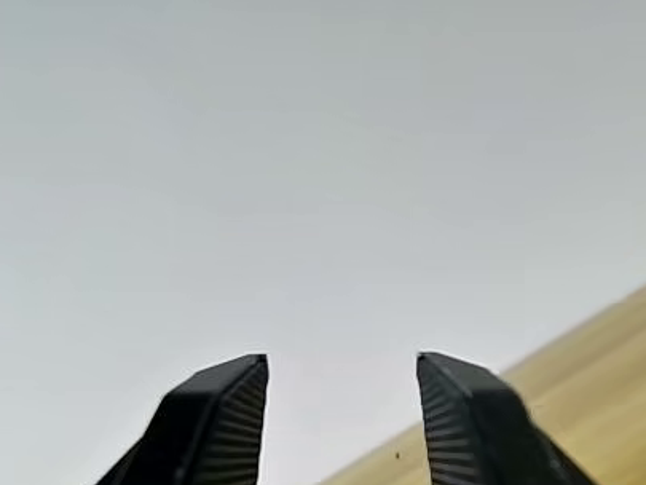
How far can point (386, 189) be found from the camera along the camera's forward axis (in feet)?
1.88

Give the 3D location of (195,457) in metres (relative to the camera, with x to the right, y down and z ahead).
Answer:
(-0.016, 0.027, 0.059)

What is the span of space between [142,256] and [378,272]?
262 mm

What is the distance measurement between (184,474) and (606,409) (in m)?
0.46

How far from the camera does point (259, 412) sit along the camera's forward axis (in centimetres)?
8.4

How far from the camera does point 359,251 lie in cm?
56.7

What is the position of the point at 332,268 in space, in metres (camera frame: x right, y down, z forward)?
(0.011, 0.031, 0.560)

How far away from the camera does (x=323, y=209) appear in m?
0.56

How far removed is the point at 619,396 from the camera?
16.27 inches

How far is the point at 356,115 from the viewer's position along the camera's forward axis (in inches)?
22.48

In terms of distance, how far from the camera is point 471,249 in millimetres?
587

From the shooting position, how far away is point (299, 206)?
0.56 meters

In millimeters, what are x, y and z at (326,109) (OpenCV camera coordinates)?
(4, -146, 567)

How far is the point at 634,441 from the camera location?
0.34 metres
